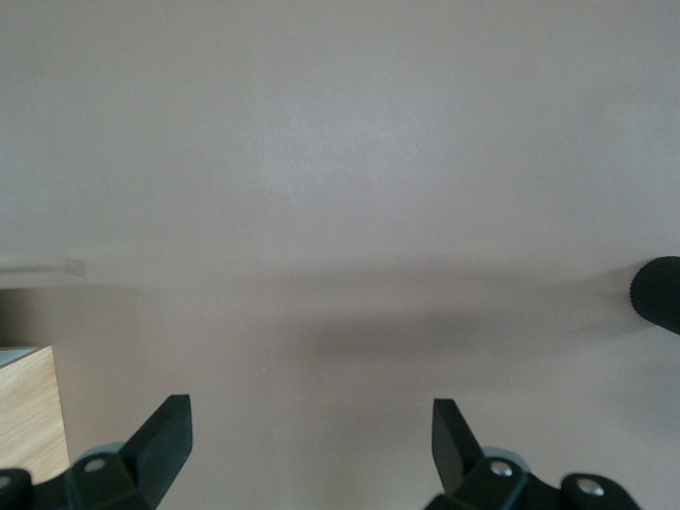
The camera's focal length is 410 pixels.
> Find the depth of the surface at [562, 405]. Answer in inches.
22.7 inches or so.
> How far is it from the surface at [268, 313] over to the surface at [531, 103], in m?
~0.444 metres
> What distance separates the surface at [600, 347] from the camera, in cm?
56.2 centimetres from the camera.
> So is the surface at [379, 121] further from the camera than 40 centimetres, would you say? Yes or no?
yes
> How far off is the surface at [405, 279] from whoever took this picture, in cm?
Its depth is about 55.8 centimetres.
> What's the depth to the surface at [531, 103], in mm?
It's 520 millimetres away.
